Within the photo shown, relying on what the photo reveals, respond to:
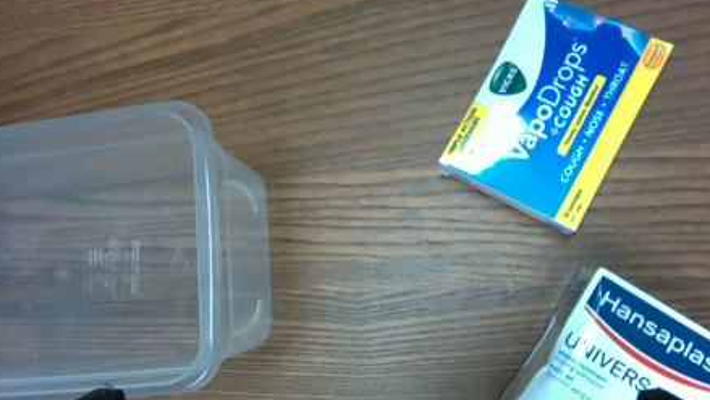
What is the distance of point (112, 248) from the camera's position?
14.00 inches

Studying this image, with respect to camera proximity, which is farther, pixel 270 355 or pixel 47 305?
pixel 47 305

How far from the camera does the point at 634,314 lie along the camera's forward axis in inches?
9.52

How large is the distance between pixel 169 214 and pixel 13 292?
128 mm

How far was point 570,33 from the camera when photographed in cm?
28.4

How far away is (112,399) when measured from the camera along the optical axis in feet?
0.30

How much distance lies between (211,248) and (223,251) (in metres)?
0.03

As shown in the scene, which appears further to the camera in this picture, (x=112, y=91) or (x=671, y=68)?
(x=112, y=91)

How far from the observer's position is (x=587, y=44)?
281mm

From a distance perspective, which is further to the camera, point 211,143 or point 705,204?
point 705,204

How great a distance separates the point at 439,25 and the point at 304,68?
90 mm

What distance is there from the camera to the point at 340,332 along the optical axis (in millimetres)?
312

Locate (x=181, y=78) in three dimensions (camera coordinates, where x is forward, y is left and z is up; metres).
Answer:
(0.366, 0.118, 0.083)

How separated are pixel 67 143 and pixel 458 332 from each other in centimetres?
23.7

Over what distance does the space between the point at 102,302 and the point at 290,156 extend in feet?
0.52

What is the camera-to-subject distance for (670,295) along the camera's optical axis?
27.5 cm

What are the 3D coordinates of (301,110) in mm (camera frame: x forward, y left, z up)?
(343, 34, 57)

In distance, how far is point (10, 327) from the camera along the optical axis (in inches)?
14.29

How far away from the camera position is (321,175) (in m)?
0.33

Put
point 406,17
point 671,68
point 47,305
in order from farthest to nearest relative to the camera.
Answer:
point 47,305 → point 406,17 → point 671,68

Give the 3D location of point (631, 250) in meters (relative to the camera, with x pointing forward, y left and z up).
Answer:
(0.284, -0.154, -0.028)

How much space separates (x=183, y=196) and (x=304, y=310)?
0.11 meters

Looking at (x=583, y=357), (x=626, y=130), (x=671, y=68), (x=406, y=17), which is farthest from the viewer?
(x=406, y=17)
